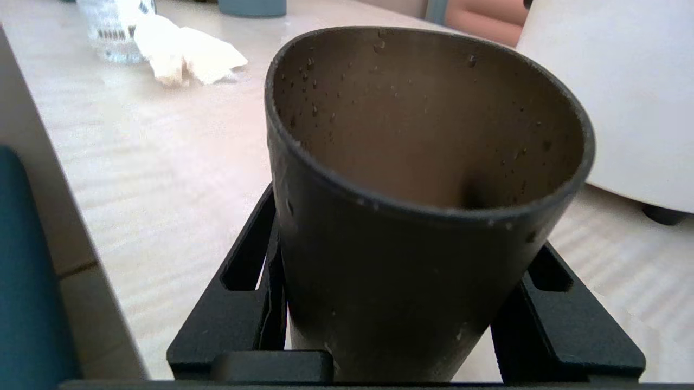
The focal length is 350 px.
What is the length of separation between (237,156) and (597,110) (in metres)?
0.256

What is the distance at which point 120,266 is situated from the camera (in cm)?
17.4

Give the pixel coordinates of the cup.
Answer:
[417,227]

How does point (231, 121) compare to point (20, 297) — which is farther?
point (20, 297)

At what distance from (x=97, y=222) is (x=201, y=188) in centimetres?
6.0

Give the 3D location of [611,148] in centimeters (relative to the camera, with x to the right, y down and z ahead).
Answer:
(18.1, -3.4, 24.1)

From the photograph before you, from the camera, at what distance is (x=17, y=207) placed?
0.605m

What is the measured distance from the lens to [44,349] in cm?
41.5

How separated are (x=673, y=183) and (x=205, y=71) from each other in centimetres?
39.6

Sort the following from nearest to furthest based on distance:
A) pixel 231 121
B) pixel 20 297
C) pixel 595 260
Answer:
pixel 595 260, pixel 231 121, pixel 20 297

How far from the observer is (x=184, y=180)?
235 millimetres

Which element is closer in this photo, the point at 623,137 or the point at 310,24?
the point at 623,137

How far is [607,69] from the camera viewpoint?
0.230 meters

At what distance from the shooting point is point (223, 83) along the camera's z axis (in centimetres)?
37.4

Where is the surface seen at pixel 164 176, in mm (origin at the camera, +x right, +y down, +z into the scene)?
(-123, -15, 236)

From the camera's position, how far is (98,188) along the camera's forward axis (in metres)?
0.219

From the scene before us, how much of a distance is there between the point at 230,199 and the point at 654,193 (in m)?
0.279

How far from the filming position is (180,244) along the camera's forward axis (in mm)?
190
